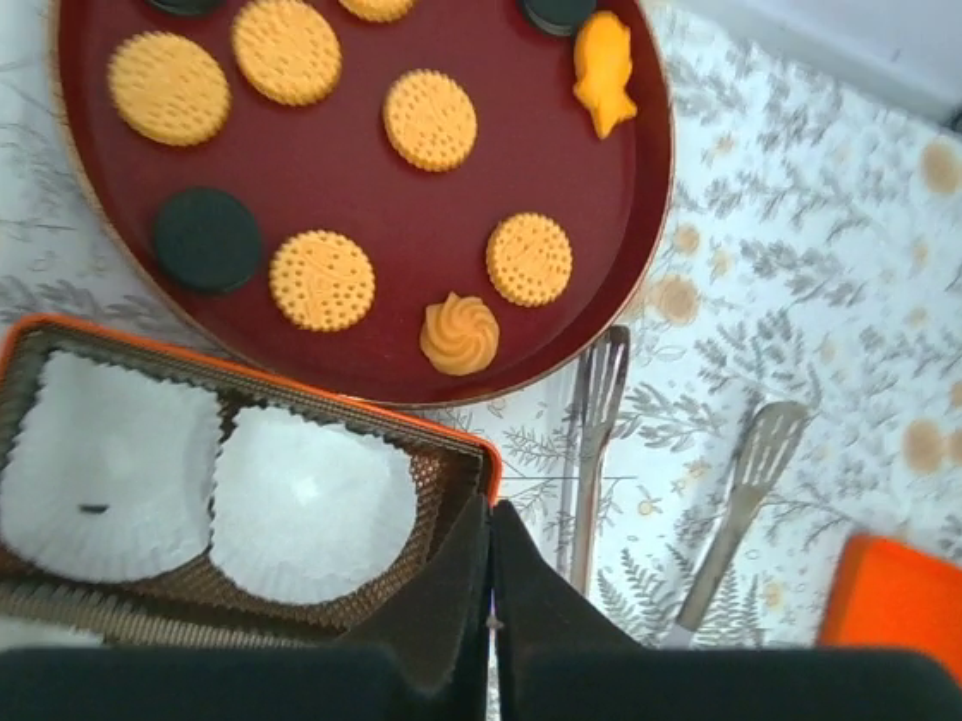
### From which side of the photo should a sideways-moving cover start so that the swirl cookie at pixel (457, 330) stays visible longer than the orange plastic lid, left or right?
right

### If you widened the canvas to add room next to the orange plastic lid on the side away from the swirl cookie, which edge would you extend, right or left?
right

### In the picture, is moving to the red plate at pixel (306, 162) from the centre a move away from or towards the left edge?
towards

